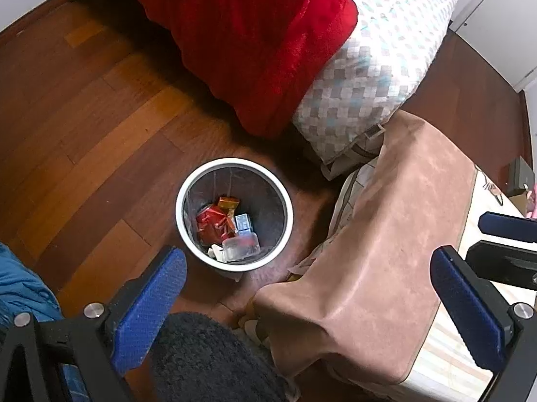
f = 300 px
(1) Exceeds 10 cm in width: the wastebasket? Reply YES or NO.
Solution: YES.
